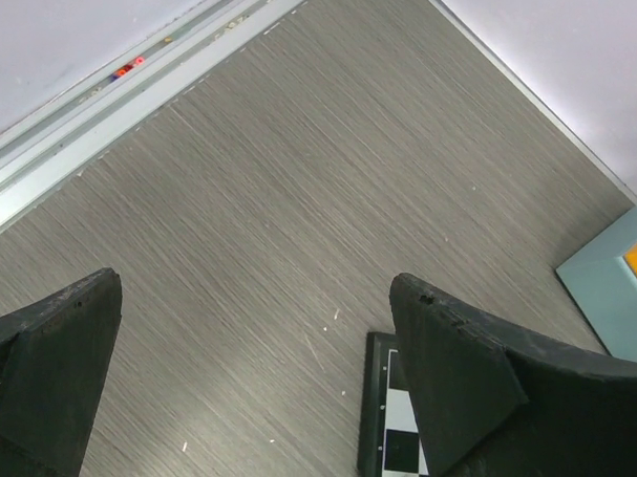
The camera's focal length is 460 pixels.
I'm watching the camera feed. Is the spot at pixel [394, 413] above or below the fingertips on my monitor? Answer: below
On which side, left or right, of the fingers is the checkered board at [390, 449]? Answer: right
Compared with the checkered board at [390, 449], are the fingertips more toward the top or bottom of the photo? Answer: top
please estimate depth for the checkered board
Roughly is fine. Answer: 368mm
